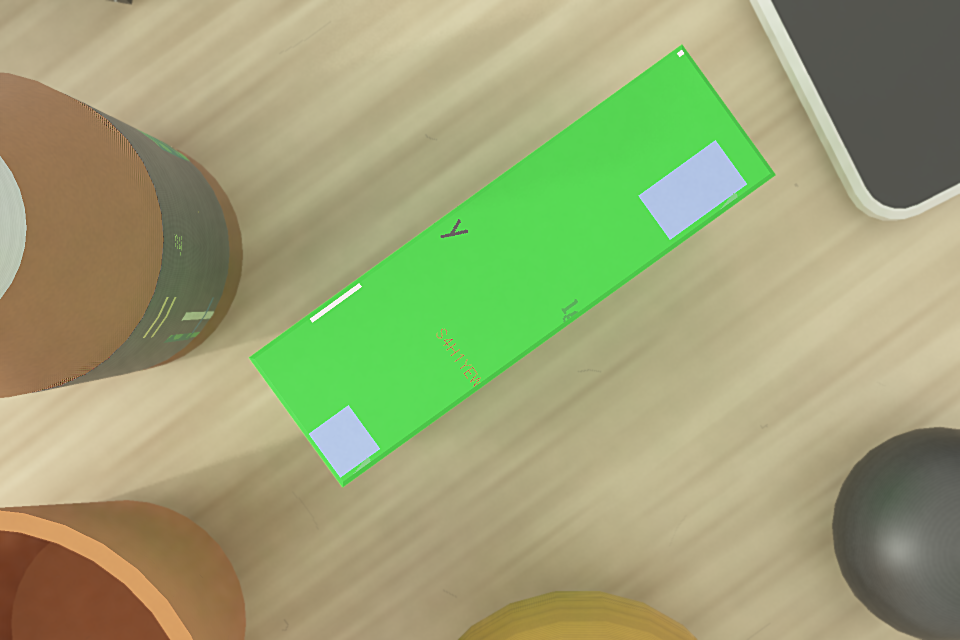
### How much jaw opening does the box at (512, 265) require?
approx. 25 millimetres

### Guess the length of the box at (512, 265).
approx. 85 millimetres

